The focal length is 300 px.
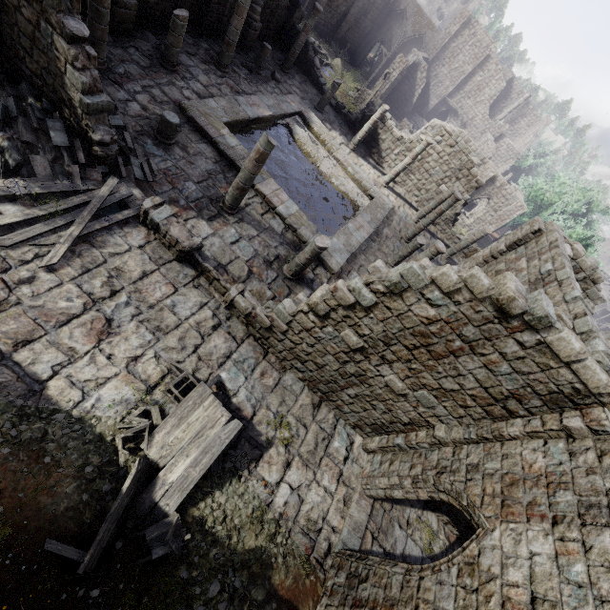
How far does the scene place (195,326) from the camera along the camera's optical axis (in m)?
8.94

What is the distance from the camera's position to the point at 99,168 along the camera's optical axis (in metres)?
8.98

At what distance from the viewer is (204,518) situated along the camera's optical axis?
6.93 m

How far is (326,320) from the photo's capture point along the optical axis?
816 centimetres

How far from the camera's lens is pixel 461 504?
6.70m

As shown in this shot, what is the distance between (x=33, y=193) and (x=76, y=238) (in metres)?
1.46

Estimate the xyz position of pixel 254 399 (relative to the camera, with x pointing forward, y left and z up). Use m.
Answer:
(9.00, 1.48, -2.80)

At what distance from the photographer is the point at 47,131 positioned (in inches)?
326

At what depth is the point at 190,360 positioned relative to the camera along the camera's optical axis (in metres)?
8.41

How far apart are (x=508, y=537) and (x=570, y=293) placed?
7.24 meters

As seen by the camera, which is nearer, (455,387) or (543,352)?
(543,352)

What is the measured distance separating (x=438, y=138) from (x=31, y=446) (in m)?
25.5

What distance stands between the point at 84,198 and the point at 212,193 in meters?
4.26

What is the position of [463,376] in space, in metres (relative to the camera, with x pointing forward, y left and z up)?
(7.03, -3.66, -1.64)

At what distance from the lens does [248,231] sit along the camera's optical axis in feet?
39.1

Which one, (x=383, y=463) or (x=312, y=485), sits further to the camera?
(x=383, y=463)

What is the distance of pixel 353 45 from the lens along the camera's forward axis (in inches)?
1735

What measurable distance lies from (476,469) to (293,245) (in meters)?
9.87

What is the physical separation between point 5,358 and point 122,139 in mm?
7466

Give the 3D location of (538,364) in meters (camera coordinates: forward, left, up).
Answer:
(6.03, -4.63, -1.18)

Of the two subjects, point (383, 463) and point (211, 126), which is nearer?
point (383, 463)

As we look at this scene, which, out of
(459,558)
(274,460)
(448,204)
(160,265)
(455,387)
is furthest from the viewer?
(448,204)

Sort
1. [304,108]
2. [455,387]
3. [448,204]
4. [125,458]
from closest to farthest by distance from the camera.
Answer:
[125,458] < [455,387] < [448,204] < [304,108]
